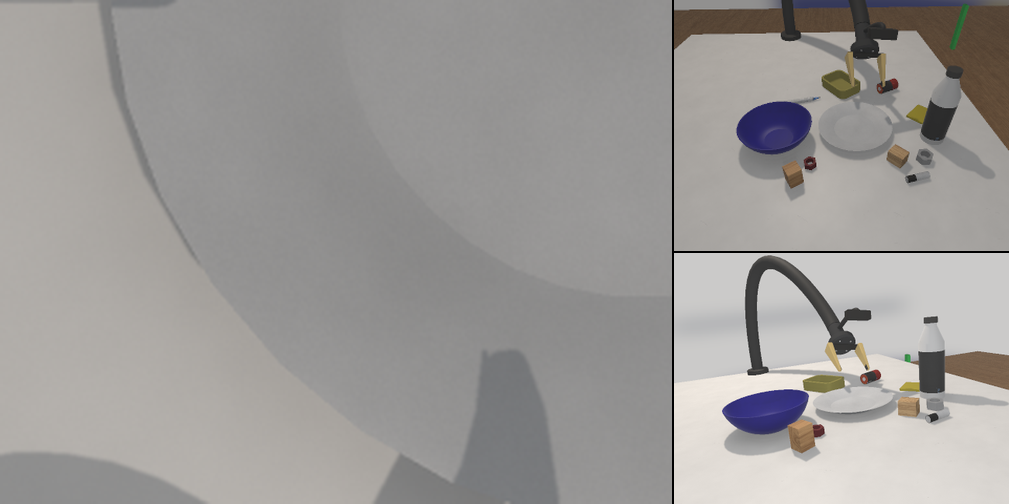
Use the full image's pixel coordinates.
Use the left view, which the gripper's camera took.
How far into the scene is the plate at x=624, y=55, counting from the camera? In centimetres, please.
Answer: 20.8
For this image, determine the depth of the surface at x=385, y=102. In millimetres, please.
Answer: 199
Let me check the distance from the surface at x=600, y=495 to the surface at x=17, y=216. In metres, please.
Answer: 0.107
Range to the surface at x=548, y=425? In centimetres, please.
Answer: 18.1
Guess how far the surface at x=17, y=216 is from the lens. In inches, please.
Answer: 7.5
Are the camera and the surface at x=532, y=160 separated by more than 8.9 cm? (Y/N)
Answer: Y
